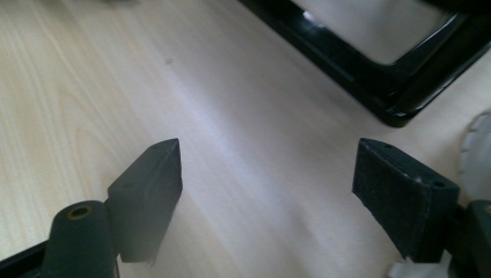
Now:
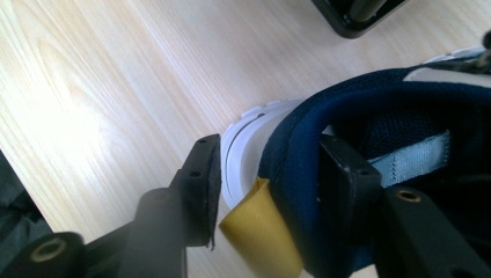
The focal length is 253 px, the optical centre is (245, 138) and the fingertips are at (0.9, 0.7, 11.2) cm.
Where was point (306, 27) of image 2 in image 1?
[354, 118]
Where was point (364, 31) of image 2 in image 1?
[409, 121]
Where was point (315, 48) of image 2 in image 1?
[367, 136]
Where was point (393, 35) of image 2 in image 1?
[433, 124]
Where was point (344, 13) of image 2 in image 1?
[392, 105]
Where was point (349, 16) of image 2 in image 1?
[397, 107]
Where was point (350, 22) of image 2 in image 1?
[398, 112]
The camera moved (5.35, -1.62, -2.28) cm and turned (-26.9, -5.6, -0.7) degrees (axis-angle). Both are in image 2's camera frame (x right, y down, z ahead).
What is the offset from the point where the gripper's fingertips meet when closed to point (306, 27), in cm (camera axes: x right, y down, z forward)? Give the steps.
Same point in image 1: (354, 118)
Lens distortion: small
With the camera's turn undone = (354, 118) rotated by (26.9, 5.6, 0.7) degrees = (408, -20)
Disparity in x = 408 - 306 = 102 px
Pixels from centre = 408 - 245 = 163 px
Depth = (focal length * move right - pixels from centre * move ahead) / disparity = (253 * 5.35 - 163 * (-2.28)) / 102 = (1353.55 - (-371.64)) / 102 = 1725.19 / 102 = 16.9 cm
Right of the camera = (x - centre x) * depth / focal length = (306 - 245) * 16.9 / 253 = 4.1 cm
Down from the camera = (y - centre y) * depth / focal length = (27 - 138) * 16.9 / 253 = -7.4 cm
Offset = (right, down, depth) - fingertips = (4.1, -7.4, 16.9) - (0.9, 0.7, 11.2) = (3.2, -8.1, 5.7) cm
If I closed now, would that point be between the fingertips? no
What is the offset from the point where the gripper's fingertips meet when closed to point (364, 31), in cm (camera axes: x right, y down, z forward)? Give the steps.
Same point in image 1: (409, 121)
Lens distortion: small
With the camera's turn undone = (409, 121) rotated by (26.9, 5.6, 0.7) degrees = (480, -17)
Disparity in x = 480 - 364 = 116 px
Pixels from centre = 480 - 245 = 235 px
Depth = (focal length * move right - pixels from centre * move ahead) / disparity = (253 * 5.35 - 235 * (-2.28)) / 116 = (1353.55 - (-535.8)) / 116 = 1889.35 / 116 = 16.3 cm
Right of the camera ≈ 7.8 cm
Down from the camera ≈ -7.0 cm
Offset = (right, down, depth) - fingertips = (7.8, -7.0, 16.3) - (0.9, 0.7, 11.2) = (6.9, -7.7, 5.1) cm
If I closed now, would that point be between the fingertips? no
